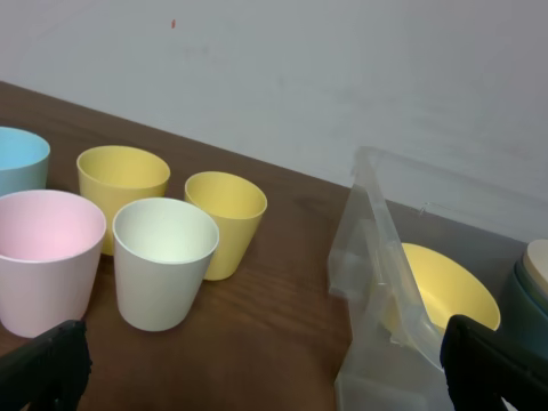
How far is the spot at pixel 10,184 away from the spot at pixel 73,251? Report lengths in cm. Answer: 7.3
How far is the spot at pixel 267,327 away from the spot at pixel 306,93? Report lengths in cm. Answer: 37.9
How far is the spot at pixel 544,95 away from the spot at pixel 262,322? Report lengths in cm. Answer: 51.6
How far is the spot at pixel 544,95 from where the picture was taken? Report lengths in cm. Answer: 53.9
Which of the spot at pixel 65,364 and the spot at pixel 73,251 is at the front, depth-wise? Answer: spot at pixel 65,364
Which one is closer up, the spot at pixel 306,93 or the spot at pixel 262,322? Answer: spot at pixel 262,322
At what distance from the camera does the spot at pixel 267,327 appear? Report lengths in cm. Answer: 32.6
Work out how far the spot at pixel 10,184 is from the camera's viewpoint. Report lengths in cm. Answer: 27.7
